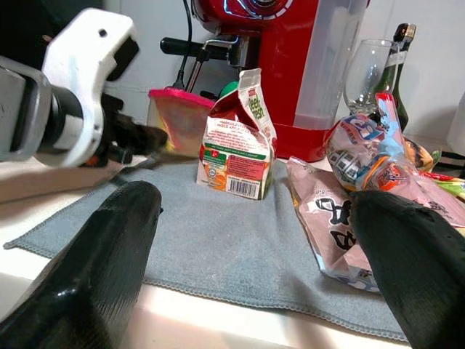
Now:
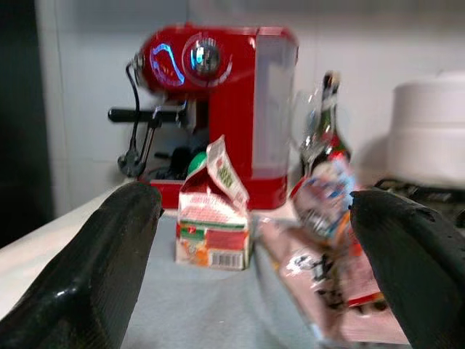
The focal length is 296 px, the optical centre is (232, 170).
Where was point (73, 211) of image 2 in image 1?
hidden
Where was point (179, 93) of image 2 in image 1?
[231, 26]
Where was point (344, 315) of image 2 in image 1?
[351, 249]
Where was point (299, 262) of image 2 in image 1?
[320, 202]
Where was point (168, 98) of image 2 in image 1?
[220, 32]
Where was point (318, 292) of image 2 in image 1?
[332, 233]
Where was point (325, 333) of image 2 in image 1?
[328, 265]
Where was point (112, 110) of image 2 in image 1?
[164, 38]
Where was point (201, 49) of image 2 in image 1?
out of view
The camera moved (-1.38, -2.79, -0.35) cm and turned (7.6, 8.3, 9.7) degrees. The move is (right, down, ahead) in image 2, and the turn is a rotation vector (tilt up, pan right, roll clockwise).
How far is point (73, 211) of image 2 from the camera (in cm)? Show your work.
Match in image 1: hidden, so can't triangulate
Estimated depth ~ 44.0 cm
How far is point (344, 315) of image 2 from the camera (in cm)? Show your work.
Match in image 1: (351, 249)
Lens distortion: small
With the camera's turn undone = (351, 249) rotated by (-7.6, -8.3, -9.7) degrees = (322, 270)
Disparity in y = 270 - 315 = -45 px
Pixels from centre = 270 - 170 = 100 px
Depth = (focal length * move down - pixels from centre * move ahead) / disparity = (296 * (-2.79) - 100 * (-0.35)) / (-45) = (-825.84 - (-35)) / (-45) = -790.84 / (-45) = 17.6 cm
